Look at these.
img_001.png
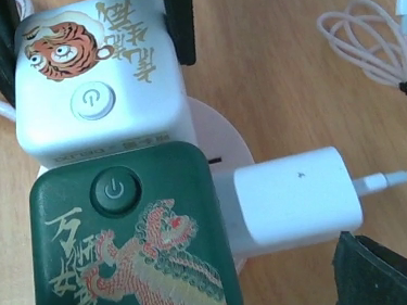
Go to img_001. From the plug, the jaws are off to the left as seen in the photo.
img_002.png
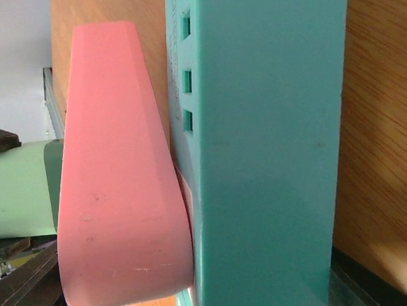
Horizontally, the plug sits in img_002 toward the left.
